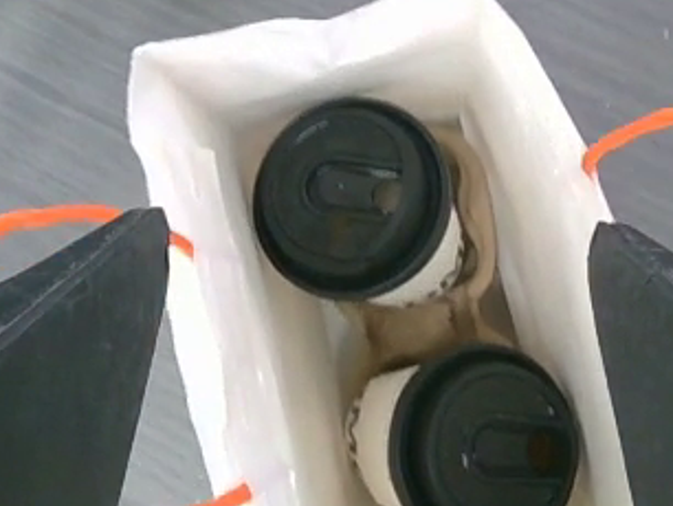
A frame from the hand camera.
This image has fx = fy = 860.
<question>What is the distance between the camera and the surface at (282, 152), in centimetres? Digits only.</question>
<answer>36.9</answer>
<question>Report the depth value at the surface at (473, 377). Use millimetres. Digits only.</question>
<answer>377</answer>
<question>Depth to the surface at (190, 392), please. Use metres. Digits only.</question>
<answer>0.286</answer>
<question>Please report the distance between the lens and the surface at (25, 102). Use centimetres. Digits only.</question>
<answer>55.9</answer>
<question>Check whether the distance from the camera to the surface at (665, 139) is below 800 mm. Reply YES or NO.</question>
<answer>YES.</answer>
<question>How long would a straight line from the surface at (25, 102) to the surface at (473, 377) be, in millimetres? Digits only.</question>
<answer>351</answer>
